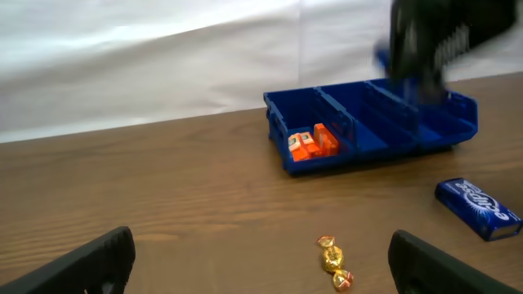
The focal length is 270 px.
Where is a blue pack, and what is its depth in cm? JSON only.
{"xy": [478, 207], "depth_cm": 28.6}
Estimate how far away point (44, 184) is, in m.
0.428
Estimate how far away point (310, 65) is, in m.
0.584
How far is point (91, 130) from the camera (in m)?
0.588
